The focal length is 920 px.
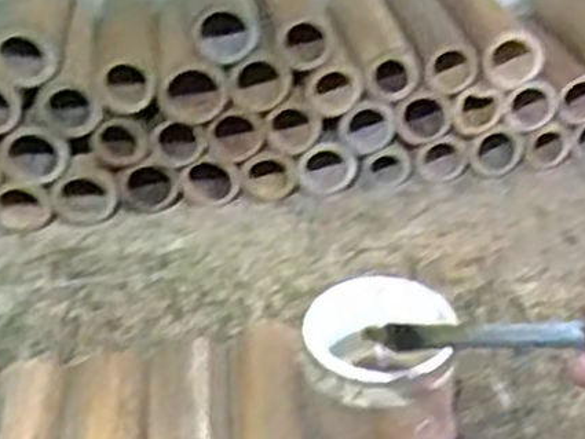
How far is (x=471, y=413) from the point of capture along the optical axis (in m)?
0.676

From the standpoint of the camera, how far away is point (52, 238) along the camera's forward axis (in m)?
0.889

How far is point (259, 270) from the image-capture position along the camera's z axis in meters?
0.831

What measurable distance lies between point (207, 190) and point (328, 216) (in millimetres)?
120

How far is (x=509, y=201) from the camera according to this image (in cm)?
90.4

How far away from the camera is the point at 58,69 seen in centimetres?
82.7

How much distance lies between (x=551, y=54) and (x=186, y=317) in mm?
432

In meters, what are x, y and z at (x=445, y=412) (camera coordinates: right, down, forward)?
(0.103, 0.130, 0.609)

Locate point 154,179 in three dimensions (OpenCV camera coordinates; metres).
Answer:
(-0.127, -0.037, 0.896)

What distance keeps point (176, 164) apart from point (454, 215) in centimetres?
26.9

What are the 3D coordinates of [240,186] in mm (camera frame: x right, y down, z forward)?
(-49, -31, 912)

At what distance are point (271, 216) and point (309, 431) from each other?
0.309 m

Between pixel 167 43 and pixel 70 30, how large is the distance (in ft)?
0.391

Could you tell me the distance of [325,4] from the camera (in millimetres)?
996

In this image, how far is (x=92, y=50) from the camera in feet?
2.872

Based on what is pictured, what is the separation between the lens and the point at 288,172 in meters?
0.911

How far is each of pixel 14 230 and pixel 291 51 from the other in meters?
0.307

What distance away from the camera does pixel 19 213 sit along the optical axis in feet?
2.924
